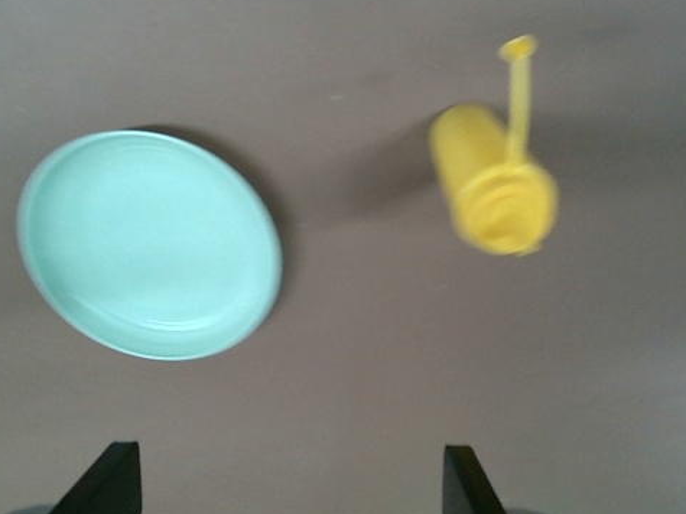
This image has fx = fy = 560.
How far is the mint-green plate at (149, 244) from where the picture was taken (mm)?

Approximately 449mm.

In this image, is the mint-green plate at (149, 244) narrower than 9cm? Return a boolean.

false

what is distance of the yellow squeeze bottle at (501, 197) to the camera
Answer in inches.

About 10.6in from the camera.

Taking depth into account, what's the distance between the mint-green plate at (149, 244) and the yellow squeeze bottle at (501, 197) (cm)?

It comes to 29.2cm.

